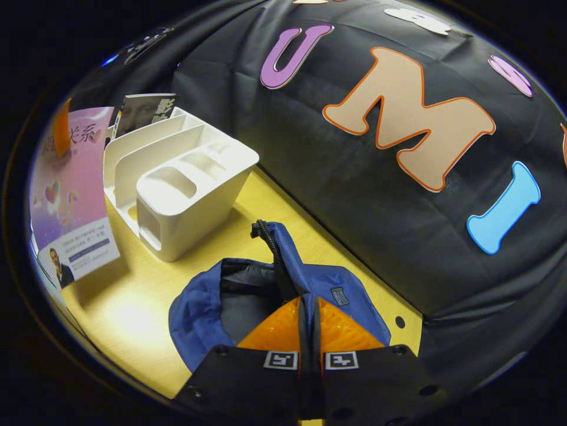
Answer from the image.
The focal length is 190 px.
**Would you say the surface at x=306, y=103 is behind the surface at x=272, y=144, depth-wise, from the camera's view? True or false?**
False

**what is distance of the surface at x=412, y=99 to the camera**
Roughly 0.272 m.

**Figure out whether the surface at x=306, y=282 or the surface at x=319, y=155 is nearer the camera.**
The surface at x=306, y=282, I think.

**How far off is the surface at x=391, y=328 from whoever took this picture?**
Roughly 0.408 m.

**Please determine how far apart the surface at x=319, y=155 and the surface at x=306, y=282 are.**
Estimated: 0.445 m.

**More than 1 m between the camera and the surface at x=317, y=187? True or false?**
False

